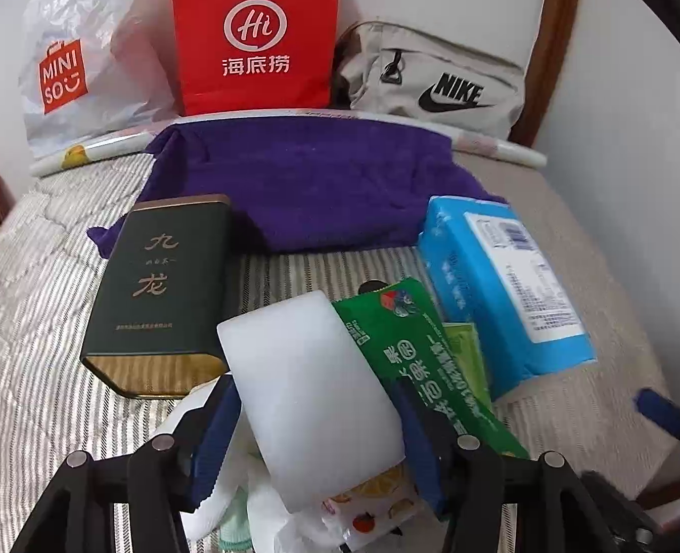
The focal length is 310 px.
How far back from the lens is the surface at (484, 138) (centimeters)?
44.3 centimeters
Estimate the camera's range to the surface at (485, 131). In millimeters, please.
451 millimeters
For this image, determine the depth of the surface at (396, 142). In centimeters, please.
37.8 centimeters
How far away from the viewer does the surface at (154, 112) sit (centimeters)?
34.7 centimeters
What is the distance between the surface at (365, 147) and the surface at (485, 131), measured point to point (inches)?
9.7 inches
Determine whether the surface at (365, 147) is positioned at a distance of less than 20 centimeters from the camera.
no
